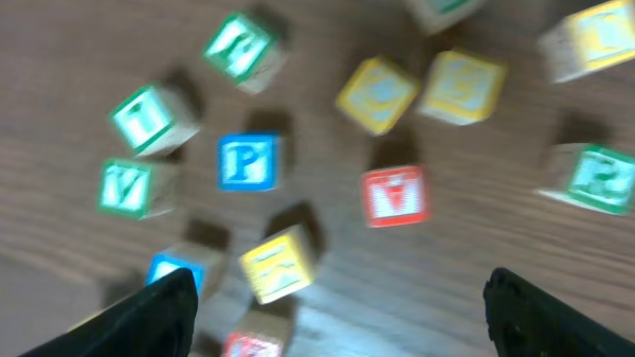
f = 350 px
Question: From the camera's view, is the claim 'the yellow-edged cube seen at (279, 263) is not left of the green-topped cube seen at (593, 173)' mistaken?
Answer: Yes

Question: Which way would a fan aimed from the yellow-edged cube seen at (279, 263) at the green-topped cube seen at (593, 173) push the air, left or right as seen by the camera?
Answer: Right

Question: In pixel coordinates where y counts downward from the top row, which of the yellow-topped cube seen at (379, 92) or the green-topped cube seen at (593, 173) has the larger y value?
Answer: The green-topped cube

